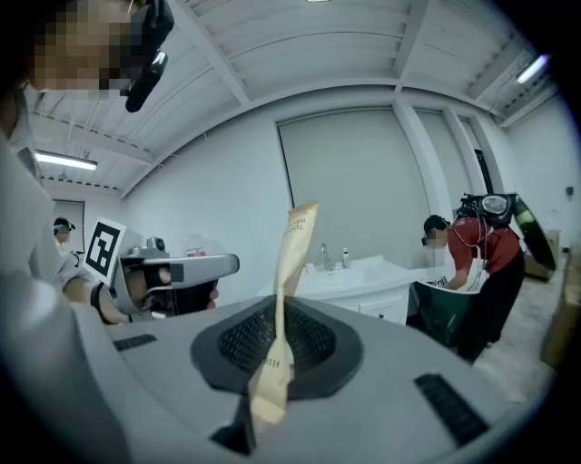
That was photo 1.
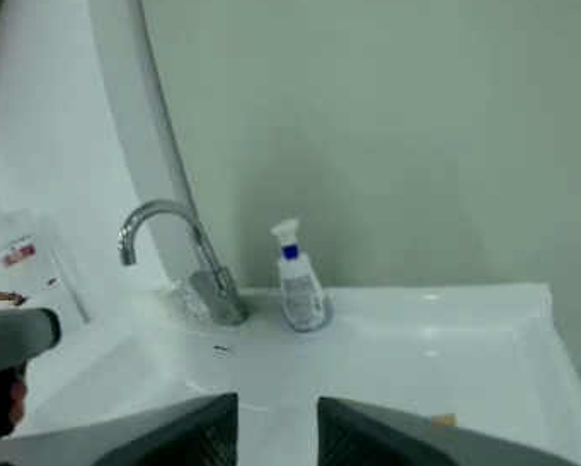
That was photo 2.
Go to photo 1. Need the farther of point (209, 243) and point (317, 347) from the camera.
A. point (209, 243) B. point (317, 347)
A
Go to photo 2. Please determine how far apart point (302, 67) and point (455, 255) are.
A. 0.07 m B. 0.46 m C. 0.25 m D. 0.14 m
B
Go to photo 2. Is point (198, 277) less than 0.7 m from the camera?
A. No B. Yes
B
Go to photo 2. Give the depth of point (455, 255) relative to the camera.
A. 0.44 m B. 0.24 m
A
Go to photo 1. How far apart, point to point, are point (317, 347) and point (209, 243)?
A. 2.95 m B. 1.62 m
B
